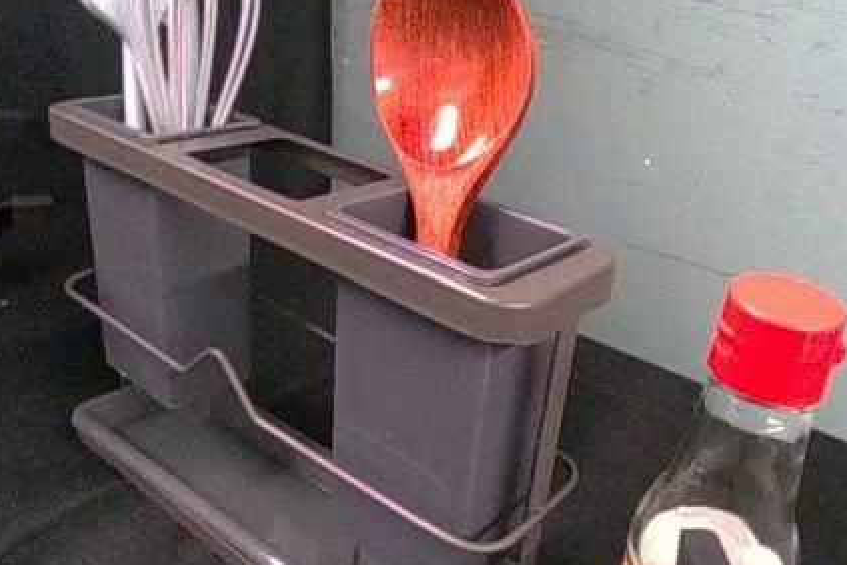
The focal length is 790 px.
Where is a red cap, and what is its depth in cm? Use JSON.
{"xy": [775, 351], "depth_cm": 18.3}
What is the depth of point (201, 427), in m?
0.386
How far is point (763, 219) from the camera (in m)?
0.733
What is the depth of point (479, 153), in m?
0.248
